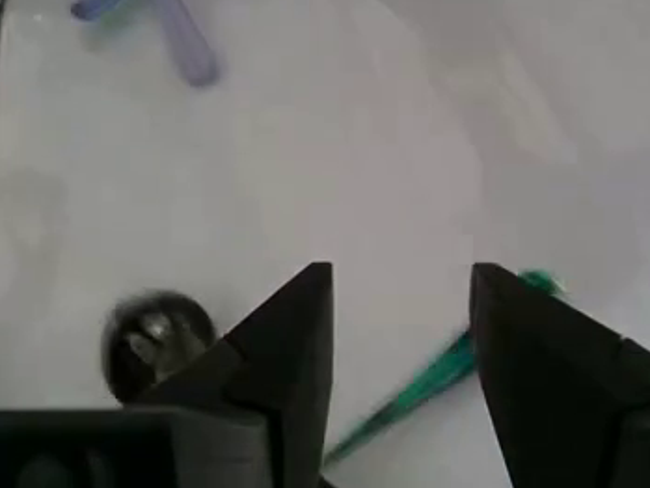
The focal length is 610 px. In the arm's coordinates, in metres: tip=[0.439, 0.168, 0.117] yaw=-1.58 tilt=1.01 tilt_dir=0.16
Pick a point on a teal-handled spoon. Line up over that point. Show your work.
Teal-handled spoon: at (436, 377)
Where the gripper would land: (468, 439)
Gap right in the image ≈ -0.008 m
Gap up in the image ≈ 0.021 m
Image right, in the arm's axes = (cos(yaw), sin(yaw)) = (cos(-1.58), sin(-1.58)) = (-0.009, -1.000)
Image up, in the arm's axes = (-sin(yaw), cos(yaw)) = (1.000, -0.009)
Move = gap right * image right + gap up * image up = -0.008 * (-0.009, -1.000) + 0.021 * (1.000, -0.009) = (0.021, 0.008) m
New position = tip + move = (0.439, 0.168) + (0.021, 0.008) = (0.460, 0.176) m
Length of the move = sqrt(0.021^2 + 0.008^2) = 0.022 m
Lined up to begin with (within 0.02 m)? 0.022 >= 0.02, so no
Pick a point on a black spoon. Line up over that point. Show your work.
Black spoon: at (157, 336)
Where the gripper would land: (468, 439)
Gap right in the image ≈ -0.109 m
Gap up in the image ≈ 0.039 m
Image right, in the arm's axes = (cos(yaw), sin(yaw)) = (cos(-1.58), sin(-1.58)) = (-0.009, -1.000)
Image up, in the arm's axes = (-sin(yaw), cos(yaw)) = (1.000, -0.009)
Move = gap right * image right + gap up * image up = -0.109 * (-0.009, -1.000) + 0.039 * (1.000, -0.009) = (0.040, 0.109) m
New position = tip + move = (0.439, 0.168) + (0.040, 0.109) = (0.479, 0.277) m
Length of the move = sqrt(0.040^2 + 0.109^2) = 0.116 m
Lined up to begin with (within 0.02 m)? 0.116 >= 0.02, so no
